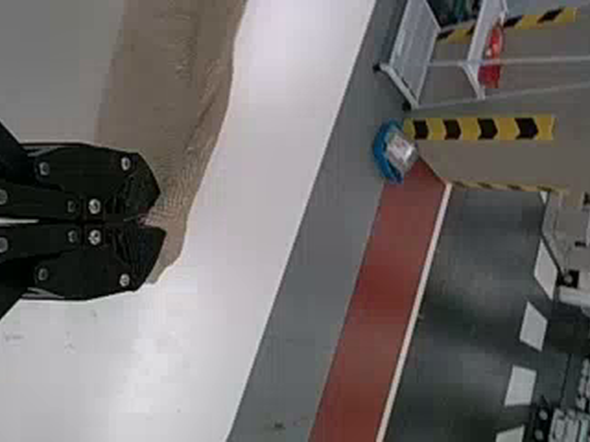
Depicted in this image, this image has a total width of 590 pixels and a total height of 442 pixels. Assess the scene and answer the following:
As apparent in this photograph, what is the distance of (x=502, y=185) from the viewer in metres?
2.636

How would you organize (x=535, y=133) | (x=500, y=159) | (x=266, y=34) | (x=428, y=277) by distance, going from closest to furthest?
1. (x=266, y=34)
2. (x=535, y=133)
3. (x=500, y=159)
4. (x=428, y=277)

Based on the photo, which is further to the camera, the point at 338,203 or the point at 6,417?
the point at 338,203

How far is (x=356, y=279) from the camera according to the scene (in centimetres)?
226.5

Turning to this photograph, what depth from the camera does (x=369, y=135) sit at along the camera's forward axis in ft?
7.148

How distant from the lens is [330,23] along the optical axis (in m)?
0.618

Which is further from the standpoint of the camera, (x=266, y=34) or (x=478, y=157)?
(x=478, y=157)

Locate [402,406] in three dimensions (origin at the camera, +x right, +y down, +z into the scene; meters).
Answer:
(0.809, 1.392, 2.987)

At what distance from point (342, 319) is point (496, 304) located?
310.9 cm

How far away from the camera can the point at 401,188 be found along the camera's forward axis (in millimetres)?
2517

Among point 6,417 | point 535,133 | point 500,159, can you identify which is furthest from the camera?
point 500,159

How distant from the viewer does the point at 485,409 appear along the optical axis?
4.772 meters

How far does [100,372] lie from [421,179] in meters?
2.556

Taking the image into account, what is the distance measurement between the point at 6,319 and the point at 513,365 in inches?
252.93

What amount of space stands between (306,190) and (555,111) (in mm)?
1810

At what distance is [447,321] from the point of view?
3.438 meters

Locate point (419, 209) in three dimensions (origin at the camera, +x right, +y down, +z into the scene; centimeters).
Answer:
(85.7, -8.2, 274.8)

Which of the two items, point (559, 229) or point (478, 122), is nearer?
point (478, 122)

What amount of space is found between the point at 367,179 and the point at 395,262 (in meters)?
0.663

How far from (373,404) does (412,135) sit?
1.744 metres

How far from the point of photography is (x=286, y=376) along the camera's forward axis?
1.911m

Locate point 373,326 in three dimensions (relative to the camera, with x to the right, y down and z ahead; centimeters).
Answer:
(48.6, 65.9, 248.3)

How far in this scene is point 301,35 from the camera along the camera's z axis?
0.576m
